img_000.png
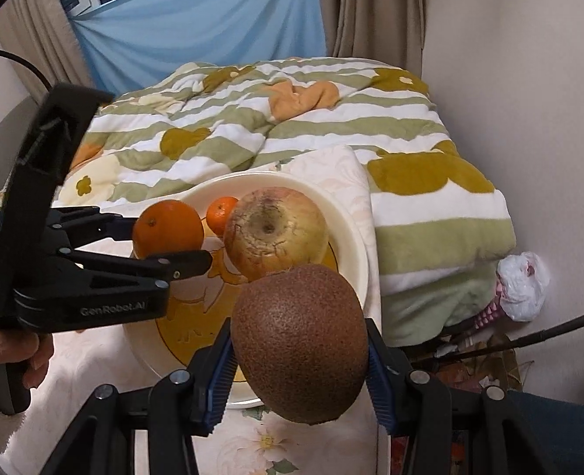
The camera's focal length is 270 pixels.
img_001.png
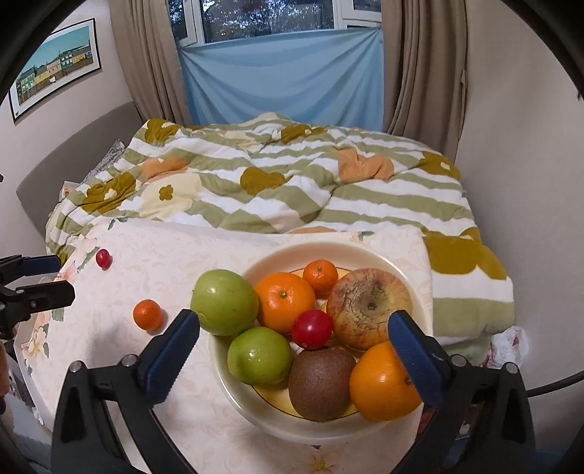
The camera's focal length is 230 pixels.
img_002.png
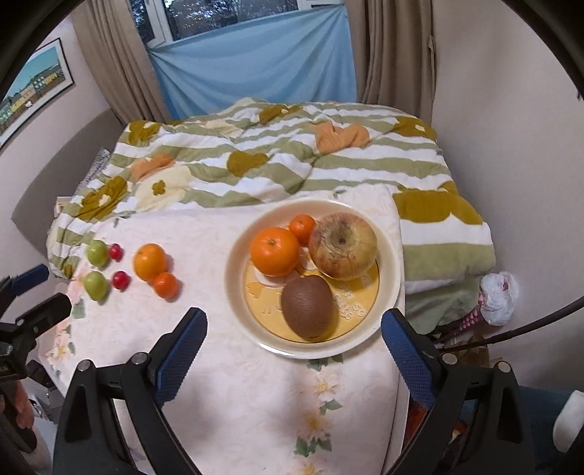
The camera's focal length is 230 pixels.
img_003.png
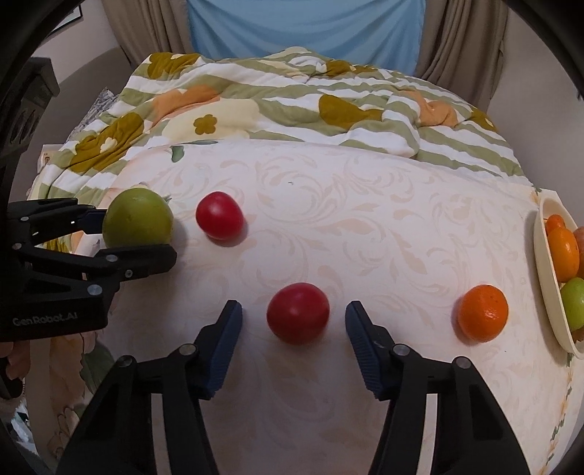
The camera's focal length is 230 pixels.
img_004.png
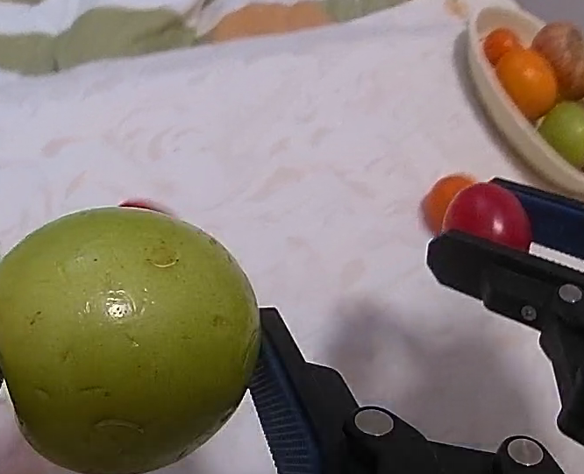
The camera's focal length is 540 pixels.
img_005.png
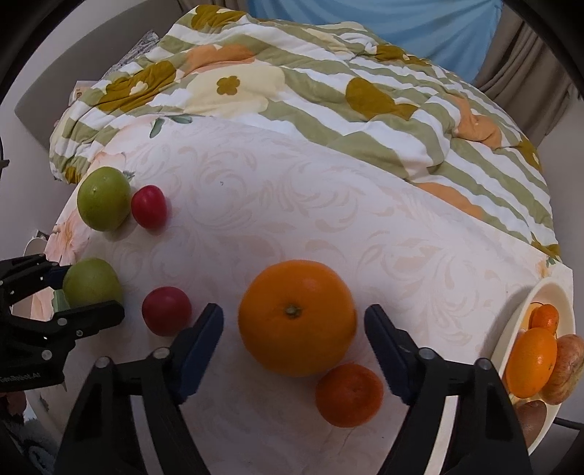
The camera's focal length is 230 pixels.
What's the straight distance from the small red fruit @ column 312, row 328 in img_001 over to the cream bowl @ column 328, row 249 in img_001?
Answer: Around 4.1 in
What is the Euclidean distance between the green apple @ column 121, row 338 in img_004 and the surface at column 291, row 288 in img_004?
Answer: Around 7.4 in
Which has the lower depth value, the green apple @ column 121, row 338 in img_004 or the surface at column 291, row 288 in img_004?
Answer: The green apple @ column 121, row 338 in img_004
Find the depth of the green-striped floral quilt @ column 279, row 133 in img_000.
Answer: Around 26.4 in
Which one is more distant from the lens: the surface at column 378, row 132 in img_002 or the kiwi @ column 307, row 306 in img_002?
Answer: The surface at column 378, row 132 in img_002
